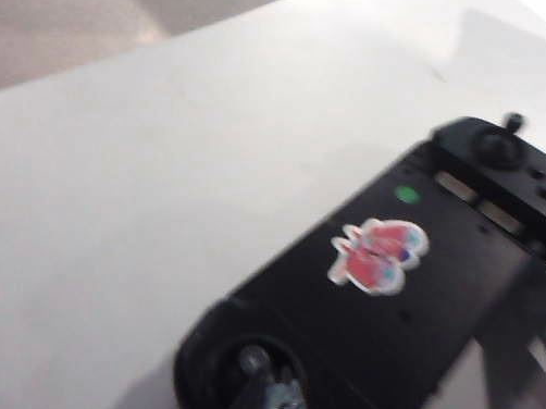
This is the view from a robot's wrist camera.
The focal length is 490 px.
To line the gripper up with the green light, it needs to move 2 in right.
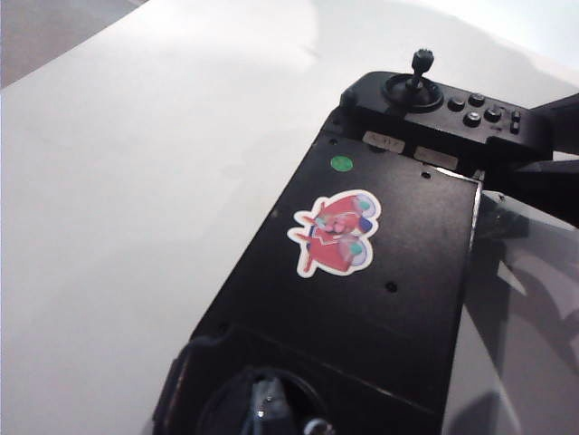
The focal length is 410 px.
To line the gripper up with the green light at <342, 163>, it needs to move 1 in right.
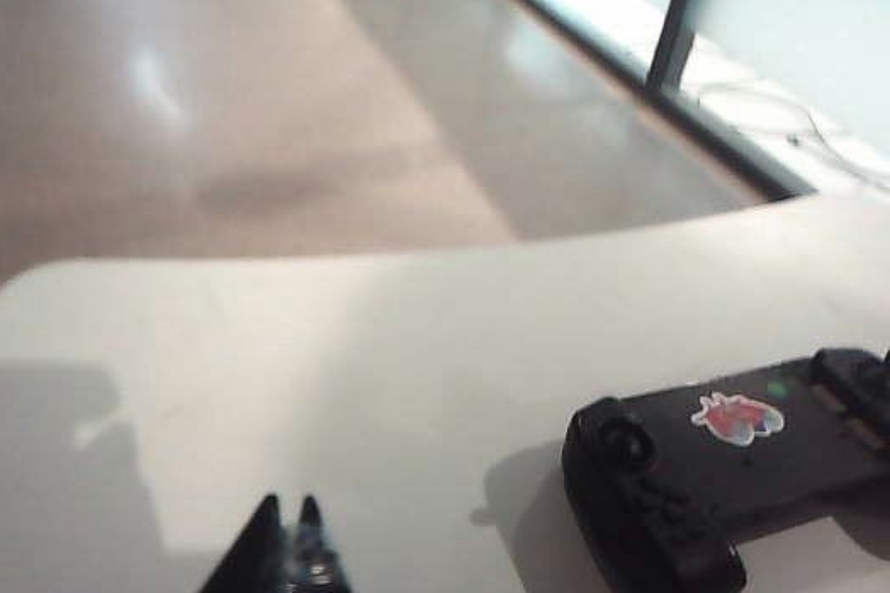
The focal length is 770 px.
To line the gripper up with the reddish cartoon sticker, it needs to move 8 in right.
